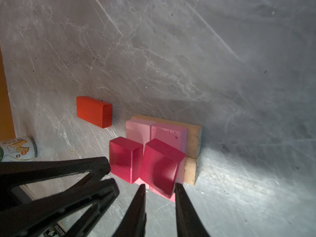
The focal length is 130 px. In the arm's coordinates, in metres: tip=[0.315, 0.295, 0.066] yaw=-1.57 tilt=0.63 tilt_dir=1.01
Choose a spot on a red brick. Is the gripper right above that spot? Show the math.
Red brick: pixel (94, 112)
Where the gripper would land: (162, 187)
Gap right in the picture ≈ -0.122 m
Gap up in the picture ≈ 0.041 m
Picture right, in the arm's axes = (cos(yaw), sin(yaw)) = (cos(-1.57), sin(-1.57)) = (0.001, -1.000)
Picture up, in the arm's axes = (-sin(yaw), cos(yaw)) = (1.000, 0.001)
Move = gap right · picture right + gap up · picture up = -0.122 · (0.001, -1.000) + 0.041 · (1.000, 0.001) = (0.041, 0.122) m
New position = tip + move = (0.315, 0.295) + (0.041, 0.122) = (0.356, 0.417) m
Length of the move = √(0.041² + 0.122²) = 0.129 m
Lined up (within 0.02 m)? 0.129 ≥ 0.02, so no
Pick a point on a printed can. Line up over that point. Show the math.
Printed can: pixel (6, 150)
Where the gripper would land: (162, 187)
Gap right in the picture ≈ -0.408 m
Gap up in the picture ≈ -0.056 m, ignoring height (the point only appears above the landing spot because of the viewpoint)
Picture right, in the arm's axes = (cos(yaw), sin(yaw)) = (cos(-1.57), sin(-1.57)) = (0.001, -1.000)
Picture up, in the arm's axes = (-sin(yaw), cos(yaw)) = (1.000, 0.001)
Move = gap right · picture right + gap up · picture up = -0.408 · (0.001, -1.000) + (-0.056) · (1.000, 0.001) = (-0.056, 0.408) m
New position = tip + move = (0.315, 0.295) + (-0.056, 0.408) = (0.259, 0.703) m
Length of the move = √((-0.056)² + 0.408²) = 0.412 m
Lined up already (within 0.02 m)? 0.412 ≥ 0.02, so no
